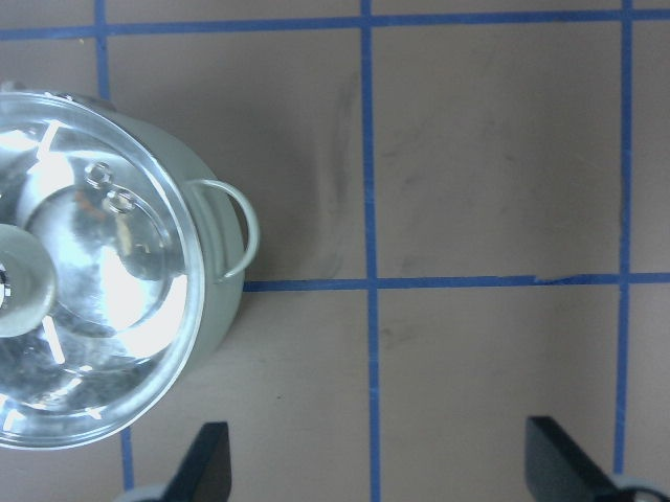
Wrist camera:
The remaining forward travel before the fingers are even with the pot at (124, 255) is 262 millimeters.
The left/right displacement of the pot at (124, 255) relative to the tool tip is 197 millimeters left.
As shown by the wrist cam, the gripper reaches the pot at (124, 255) in aim by moving up.
